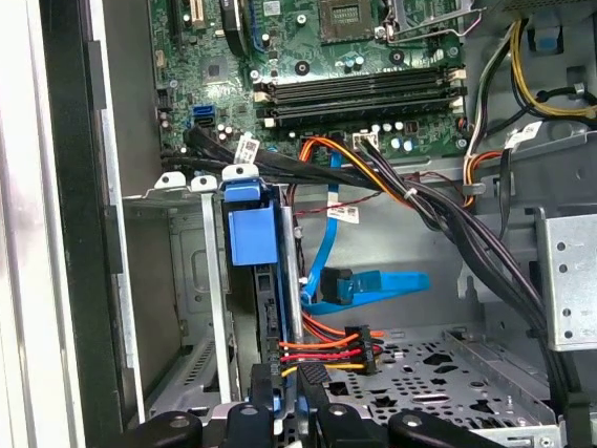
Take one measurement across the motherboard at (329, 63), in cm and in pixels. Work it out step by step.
Physical span ≈ 24.3 cm
Edge pixels: (154, 63), (462, 63)
Span in pixels = 462 - 154 = 308 px
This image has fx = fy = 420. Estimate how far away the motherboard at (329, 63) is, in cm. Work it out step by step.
Distance = focal length * physical span / span in pixels = 420 * 24.3 / 308 = 33.1 cm
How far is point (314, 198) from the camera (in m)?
0.345
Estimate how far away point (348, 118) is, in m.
0.320
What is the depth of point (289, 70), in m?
0.334
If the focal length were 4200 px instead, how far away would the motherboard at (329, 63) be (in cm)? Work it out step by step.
Distance = focal length * physical span / span in pixels = 4200 * 24.3 / 308 = 331.4 cm
